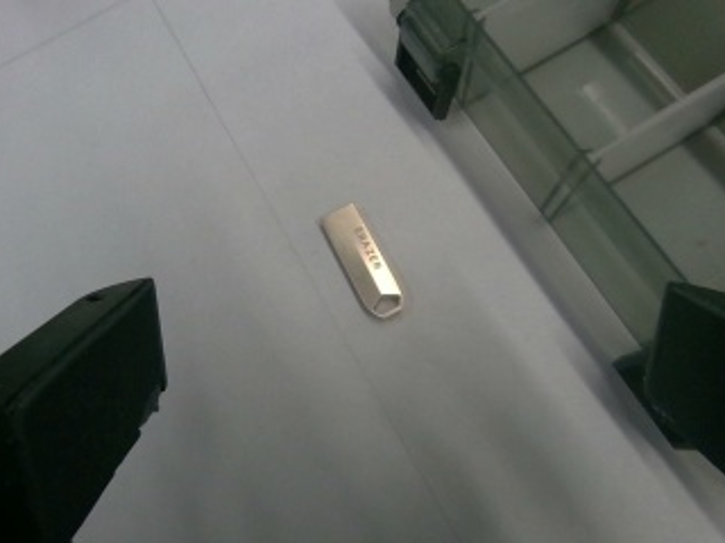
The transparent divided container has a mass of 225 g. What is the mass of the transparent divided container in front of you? 225 g
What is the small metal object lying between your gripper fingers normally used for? It is a USB stick, normally used for storing and transferring digital files.
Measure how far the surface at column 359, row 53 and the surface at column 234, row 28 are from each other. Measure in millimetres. approximately 49mm
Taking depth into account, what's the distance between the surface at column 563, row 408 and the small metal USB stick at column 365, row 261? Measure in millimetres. approximately 72mm
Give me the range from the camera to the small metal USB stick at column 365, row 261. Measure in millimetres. approximately 155mm
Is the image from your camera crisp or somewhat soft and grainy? The image is somewhat soft and grainy.
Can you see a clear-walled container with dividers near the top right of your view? Yes, a clear-walled container with dividers is at the top right.
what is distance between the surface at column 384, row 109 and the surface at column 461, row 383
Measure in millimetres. approximately 95mm
